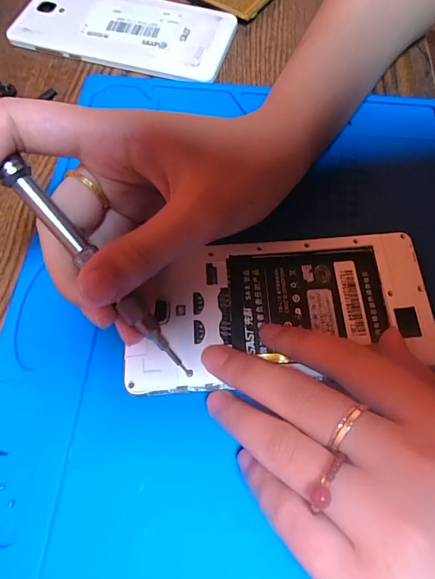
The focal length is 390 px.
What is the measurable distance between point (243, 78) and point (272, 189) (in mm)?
138

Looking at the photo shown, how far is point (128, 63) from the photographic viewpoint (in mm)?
261

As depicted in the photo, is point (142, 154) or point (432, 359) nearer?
point (142, 154)

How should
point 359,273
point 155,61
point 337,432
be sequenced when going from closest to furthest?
1. point 337,432
2. point 359,273
3. point 155,61

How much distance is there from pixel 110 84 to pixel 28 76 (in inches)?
2.18

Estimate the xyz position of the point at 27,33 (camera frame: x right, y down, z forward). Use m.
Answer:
(-0.125, -0.172, 0.270)

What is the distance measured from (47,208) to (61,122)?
0.100 ft

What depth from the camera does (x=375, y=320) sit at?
179 millimetres

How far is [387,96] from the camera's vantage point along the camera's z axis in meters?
0.241

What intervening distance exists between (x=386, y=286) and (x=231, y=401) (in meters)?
0.092

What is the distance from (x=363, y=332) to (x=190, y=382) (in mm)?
82

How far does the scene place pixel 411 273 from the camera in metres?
0.181

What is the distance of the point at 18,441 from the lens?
17.1 centimetres

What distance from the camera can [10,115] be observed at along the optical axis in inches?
5.29

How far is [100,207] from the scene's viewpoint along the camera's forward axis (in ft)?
0.534

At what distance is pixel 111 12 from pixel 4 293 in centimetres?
21.2

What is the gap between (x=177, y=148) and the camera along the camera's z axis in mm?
145

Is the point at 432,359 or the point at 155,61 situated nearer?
the point at 432,359

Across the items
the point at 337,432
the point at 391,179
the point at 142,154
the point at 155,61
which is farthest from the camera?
the point at 155,61

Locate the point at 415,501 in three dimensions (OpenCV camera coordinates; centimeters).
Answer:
(5.5, 5.8, 10.3)

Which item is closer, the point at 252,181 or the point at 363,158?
the point at 252,181

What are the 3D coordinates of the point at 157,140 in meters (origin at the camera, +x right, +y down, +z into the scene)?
(-0.021, -0.054, 0.144)

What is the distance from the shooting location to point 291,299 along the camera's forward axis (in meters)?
0.186
